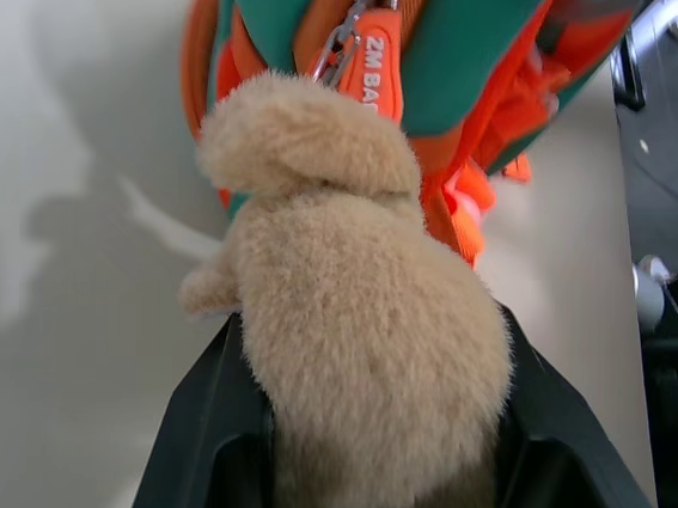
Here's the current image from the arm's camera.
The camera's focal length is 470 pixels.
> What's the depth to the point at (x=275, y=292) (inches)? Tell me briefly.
Depth: 2.6 inches.
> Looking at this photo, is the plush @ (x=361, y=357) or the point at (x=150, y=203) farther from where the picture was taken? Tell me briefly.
Probably the point at (x=150, y=203).
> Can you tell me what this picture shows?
A fuzzy tan plush toy is between the dark fingers of a gripper, with a green and orange bag behind it on a pale surface.
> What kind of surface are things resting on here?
They are on a plain, smooth, pale surface that looks like a tabletop.
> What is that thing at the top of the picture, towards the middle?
It looks like a green and orange fabric bag with an orange zipper pull.
